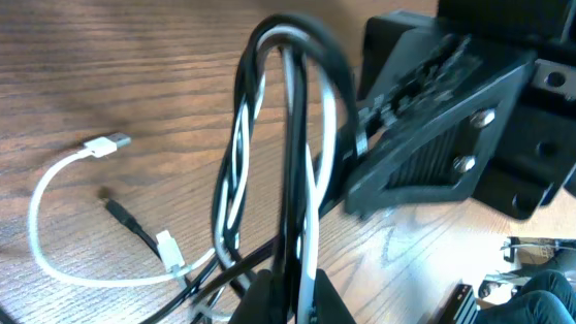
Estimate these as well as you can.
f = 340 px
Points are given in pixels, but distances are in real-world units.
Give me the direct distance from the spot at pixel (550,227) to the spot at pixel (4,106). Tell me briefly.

I'd say 104.3 centimetres.

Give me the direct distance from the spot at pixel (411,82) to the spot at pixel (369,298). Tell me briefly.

I'd say 38.1 centimetres.

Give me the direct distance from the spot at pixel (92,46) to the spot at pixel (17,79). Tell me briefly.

I'd say 5.2 centimetres.

